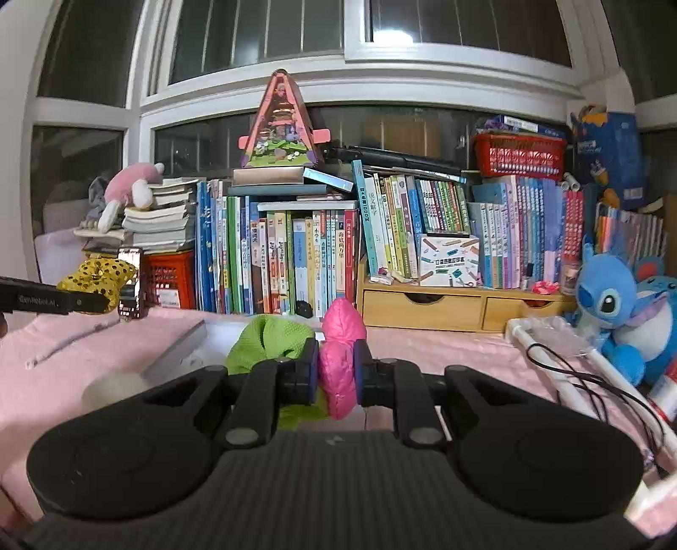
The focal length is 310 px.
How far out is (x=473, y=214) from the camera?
600 mm

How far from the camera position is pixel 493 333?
0.573 m

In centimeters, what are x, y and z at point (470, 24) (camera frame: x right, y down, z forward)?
(41.0, -74.0, 67.0)

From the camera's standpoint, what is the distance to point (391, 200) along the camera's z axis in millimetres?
636

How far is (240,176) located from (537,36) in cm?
96.1

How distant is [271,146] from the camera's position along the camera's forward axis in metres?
0.677

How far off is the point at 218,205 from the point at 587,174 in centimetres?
83.3

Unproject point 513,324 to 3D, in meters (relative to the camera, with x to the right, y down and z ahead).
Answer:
(0.341, 0.105, 0.525)

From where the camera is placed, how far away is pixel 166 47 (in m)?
0.781

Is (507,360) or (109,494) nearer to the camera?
(109,494)

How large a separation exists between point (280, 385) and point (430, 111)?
838 mm

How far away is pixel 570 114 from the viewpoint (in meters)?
0.502

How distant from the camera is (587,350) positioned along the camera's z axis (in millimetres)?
383

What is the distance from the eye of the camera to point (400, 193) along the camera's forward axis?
630 mm

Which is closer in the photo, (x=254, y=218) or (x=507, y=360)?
(x=507, y=360)

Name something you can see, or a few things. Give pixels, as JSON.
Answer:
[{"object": "blue plush", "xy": [622, 313]}]

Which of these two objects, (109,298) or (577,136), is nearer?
(109,298)

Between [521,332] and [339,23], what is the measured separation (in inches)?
37.13
